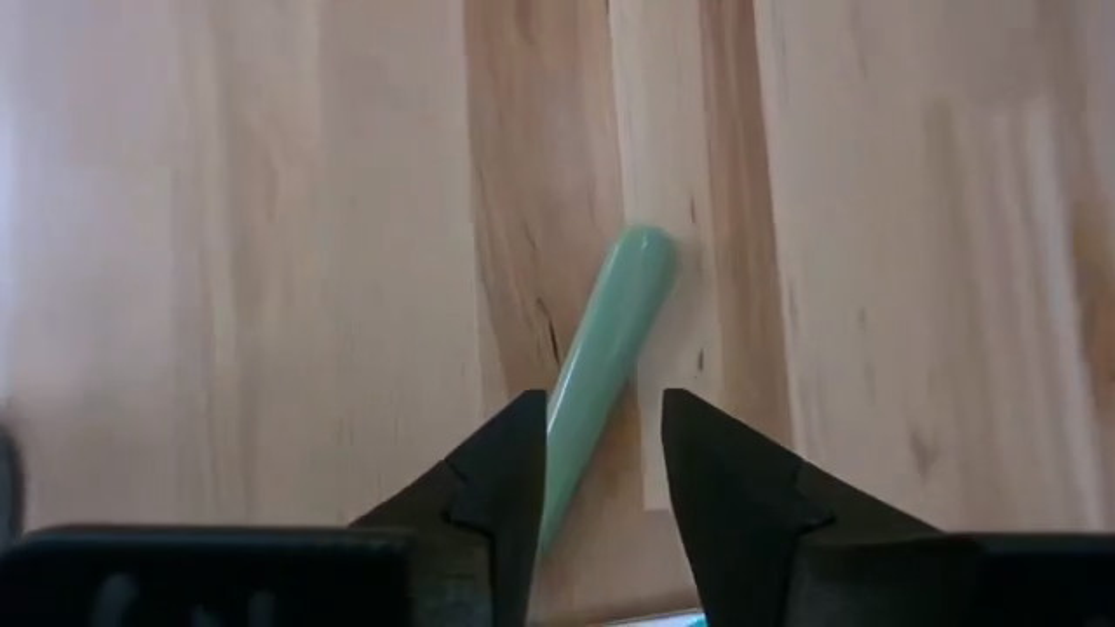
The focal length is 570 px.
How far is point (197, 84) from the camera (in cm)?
16.2
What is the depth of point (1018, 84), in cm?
16.6
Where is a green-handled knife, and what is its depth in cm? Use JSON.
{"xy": [593, 370], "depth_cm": 15.5}
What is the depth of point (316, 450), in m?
0.156
